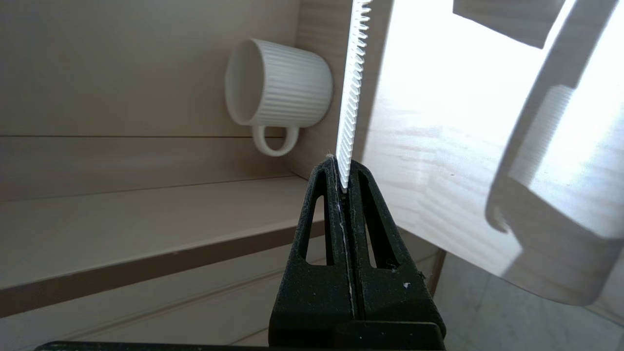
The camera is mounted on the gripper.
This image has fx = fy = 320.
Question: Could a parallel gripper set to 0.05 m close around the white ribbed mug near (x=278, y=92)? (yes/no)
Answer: no

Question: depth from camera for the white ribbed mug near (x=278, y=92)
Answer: Depth: 329 mm.

